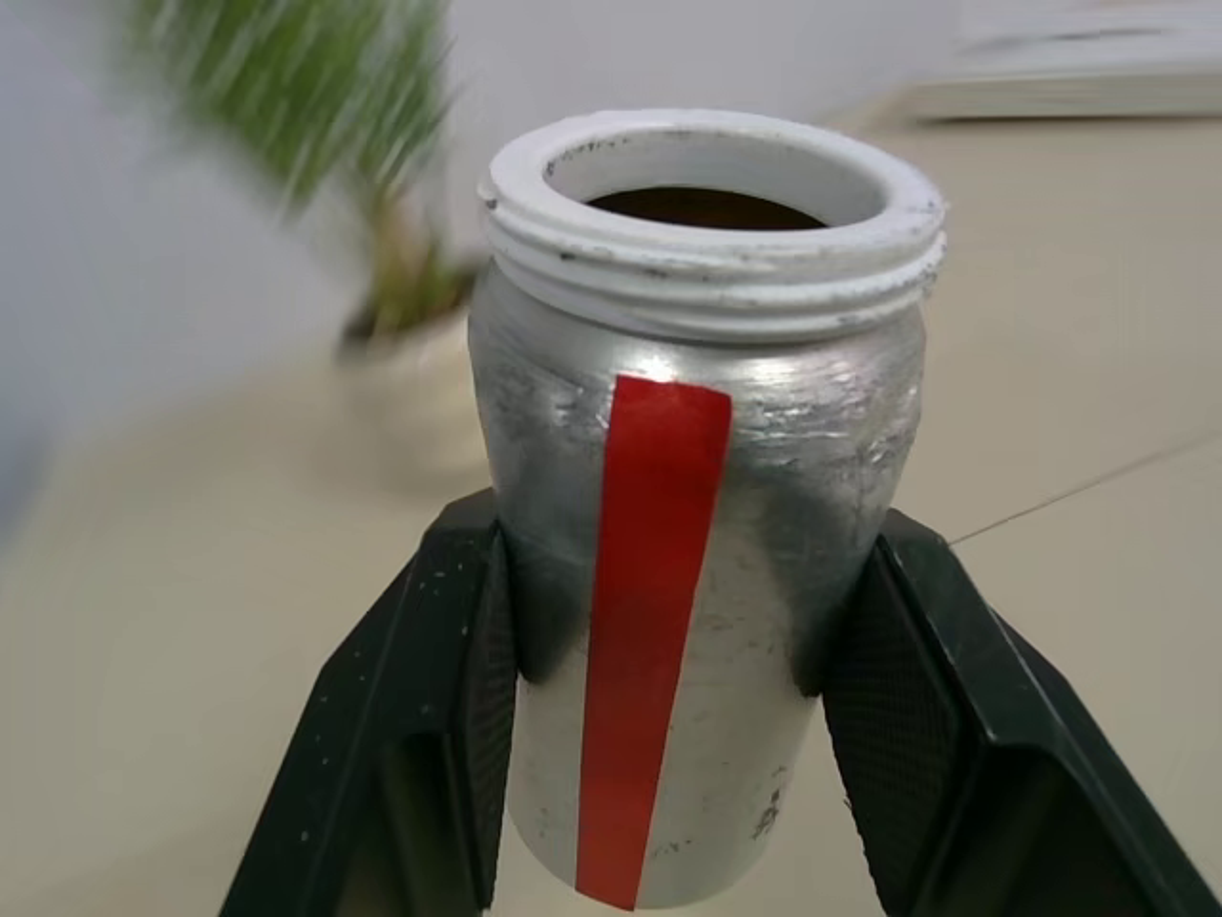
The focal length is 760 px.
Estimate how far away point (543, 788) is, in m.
0.093
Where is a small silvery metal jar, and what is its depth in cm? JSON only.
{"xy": [697, 392], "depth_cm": 5.9}
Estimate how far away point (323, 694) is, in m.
0.062
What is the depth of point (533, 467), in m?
0.067
